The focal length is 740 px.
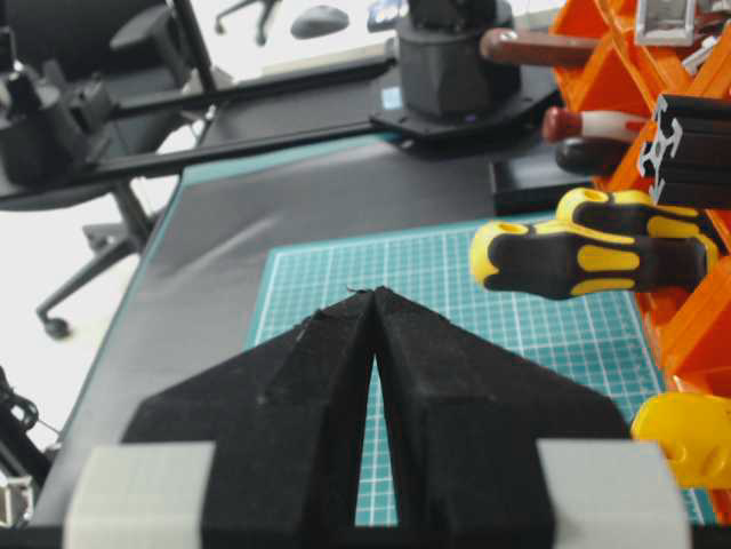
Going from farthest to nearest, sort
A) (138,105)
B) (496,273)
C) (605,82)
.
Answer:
(138,105), (605,82), (496,273)

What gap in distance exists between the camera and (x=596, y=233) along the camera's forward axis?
11.35 inches

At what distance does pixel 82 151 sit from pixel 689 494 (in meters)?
0.711

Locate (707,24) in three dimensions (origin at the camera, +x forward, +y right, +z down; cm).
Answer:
(25.4, 11.9, -8.9)

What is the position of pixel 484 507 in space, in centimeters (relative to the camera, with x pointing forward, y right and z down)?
(6.5, 1.1, 1.9)

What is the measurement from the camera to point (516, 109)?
707 millimetres

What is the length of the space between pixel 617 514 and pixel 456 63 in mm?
669

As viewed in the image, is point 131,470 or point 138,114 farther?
point 138,114

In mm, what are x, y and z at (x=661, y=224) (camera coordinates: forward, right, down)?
(303, 123, -25)

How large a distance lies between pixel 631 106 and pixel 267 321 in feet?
1.005

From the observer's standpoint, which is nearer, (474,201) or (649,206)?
(649,206)

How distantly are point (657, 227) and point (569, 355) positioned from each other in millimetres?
200

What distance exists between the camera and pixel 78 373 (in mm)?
1687

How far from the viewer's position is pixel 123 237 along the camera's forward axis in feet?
6.281

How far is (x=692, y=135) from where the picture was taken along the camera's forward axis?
161mm

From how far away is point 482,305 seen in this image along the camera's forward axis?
541mm

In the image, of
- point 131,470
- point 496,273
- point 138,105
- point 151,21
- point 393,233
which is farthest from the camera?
point 151,21

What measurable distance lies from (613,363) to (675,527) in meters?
0.435

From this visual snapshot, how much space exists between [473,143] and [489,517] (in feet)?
2.225

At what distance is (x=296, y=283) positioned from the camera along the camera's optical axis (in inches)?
23.72

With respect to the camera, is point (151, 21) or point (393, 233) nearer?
point (393, 233)

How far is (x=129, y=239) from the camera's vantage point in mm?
1777

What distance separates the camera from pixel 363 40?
3.505ft
